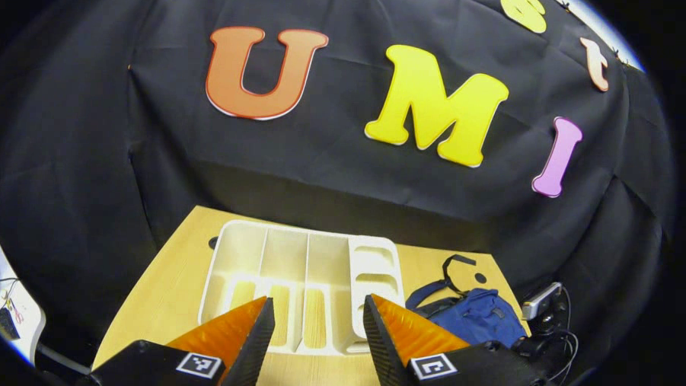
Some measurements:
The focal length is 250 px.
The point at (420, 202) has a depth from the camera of 68.6 cm.
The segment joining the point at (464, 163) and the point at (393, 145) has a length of 21.1 cm.
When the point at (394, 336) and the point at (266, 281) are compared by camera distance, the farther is the point at (266, 281).
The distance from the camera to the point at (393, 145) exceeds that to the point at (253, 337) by 49.4 cm.
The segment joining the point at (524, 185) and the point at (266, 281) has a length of 80.2 cm.
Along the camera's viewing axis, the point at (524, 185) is 60.0 cm out.
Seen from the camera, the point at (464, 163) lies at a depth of 59.7 cm.
